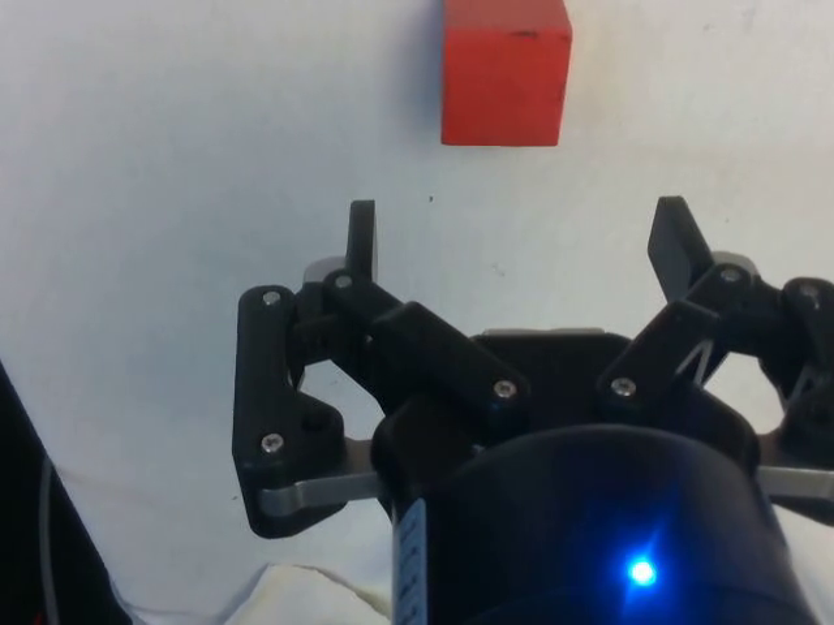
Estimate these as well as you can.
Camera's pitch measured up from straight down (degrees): 41
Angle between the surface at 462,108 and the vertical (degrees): 89
